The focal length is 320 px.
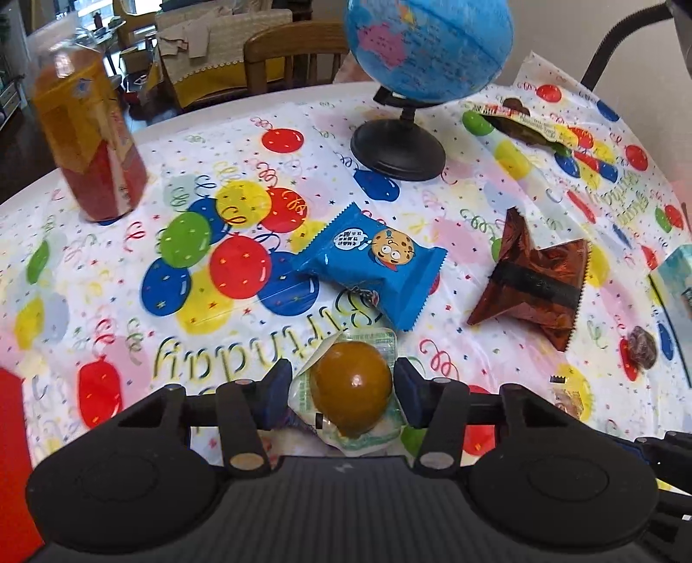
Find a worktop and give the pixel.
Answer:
(143, 143)

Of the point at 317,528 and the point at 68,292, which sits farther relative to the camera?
the point at 68,292

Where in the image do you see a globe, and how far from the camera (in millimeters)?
(426, 47), 163 millimeters

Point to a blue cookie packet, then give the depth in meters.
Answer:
[371,264], 0.188 meters

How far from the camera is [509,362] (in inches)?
7.88

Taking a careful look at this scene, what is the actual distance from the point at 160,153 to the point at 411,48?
0.261m

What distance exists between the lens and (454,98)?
21.6cm

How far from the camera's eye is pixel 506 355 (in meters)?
0.203

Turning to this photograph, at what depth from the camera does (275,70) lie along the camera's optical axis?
147.0 centimetres

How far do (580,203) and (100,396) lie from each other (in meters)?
0.493

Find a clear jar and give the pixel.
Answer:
[88, 143]

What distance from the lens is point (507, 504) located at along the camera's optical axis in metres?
0.044

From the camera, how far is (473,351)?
7.98 inches

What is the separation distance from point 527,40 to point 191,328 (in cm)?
90.9

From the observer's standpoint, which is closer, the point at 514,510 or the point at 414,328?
the point at 514,510

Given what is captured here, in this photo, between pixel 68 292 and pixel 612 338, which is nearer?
pixel 68 292

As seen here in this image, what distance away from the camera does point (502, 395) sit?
9.0cm

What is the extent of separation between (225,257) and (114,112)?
152 mm

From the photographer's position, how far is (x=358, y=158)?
0.290 metres

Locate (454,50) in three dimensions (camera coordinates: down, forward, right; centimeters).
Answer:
(-15.6, 16.0, 7.3)

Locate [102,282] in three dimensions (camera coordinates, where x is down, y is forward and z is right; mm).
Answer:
(-5, 199, -184)
